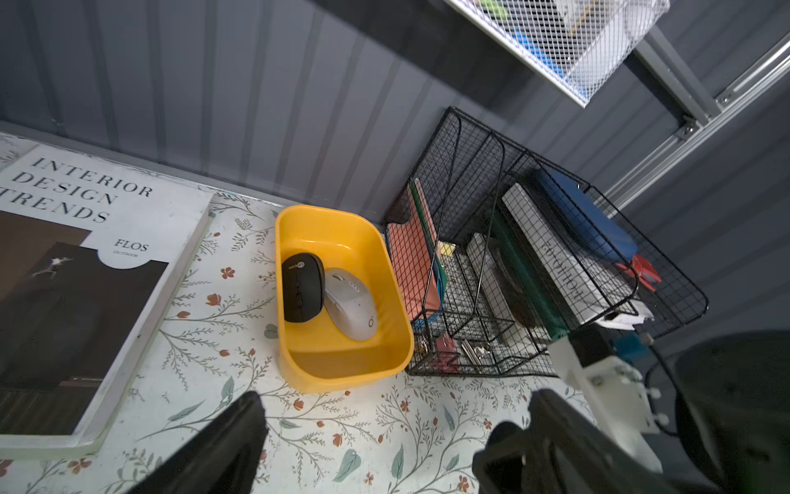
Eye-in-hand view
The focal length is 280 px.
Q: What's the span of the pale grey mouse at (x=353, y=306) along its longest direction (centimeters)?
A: 10.6 centimeters
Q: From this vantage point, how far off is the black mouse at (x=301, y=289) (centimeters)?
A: 34.8 centimeters
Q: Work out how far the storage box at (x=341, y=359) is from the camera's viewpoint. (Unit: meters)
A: 0.356 meters
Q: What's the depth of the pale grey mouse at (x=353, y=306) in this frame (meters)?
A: 0.372 meters
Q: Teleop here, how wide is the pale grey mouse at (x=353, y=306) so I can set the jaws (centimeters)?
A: 6.2 centimeters
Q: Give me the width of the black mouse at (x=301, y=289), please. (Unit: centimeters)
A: 5.3 centimeters
